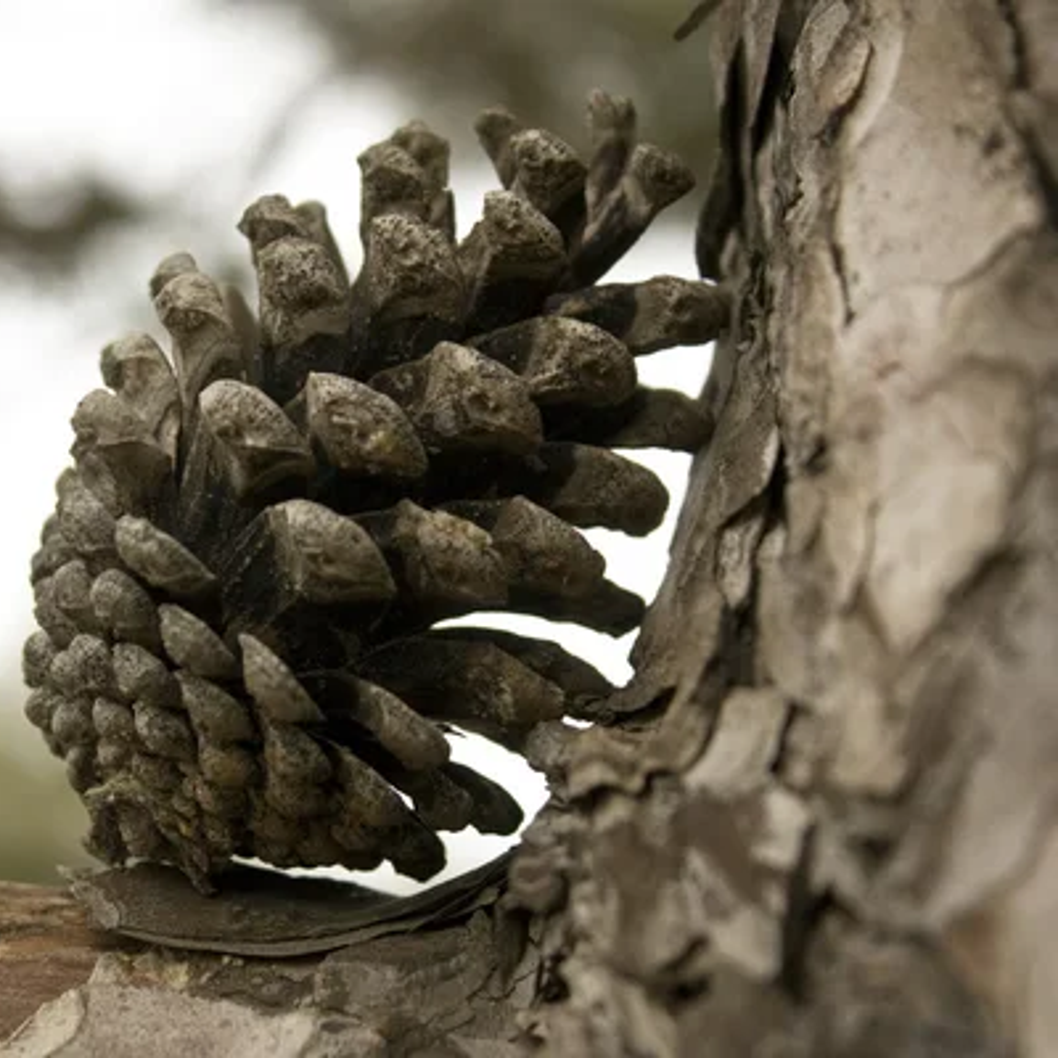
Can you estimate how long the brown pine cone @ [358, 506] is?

about 0.080 metres

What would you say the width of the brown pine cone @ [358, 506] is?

about 0.053 metres

